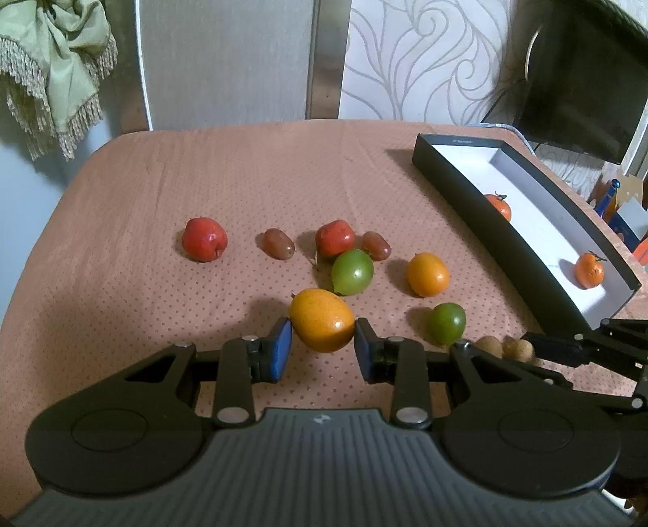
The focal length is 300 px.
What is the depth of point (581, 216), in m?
0.28
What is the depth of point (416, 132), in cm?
45.3
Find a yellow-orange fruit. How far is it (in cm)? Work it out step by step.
Position in the image: (322, 320)
Endpoints: (296, 295), (346, 344)
Size in the image = √((346 - 296)² + (344 - 295)²) = 70 px
Actual size ≈ 3.6 cm
Depth = focal length × actual size / size in the image = 300 × 3.6 / 70 = 15.4 cm
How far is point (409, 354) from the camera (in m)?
0.09
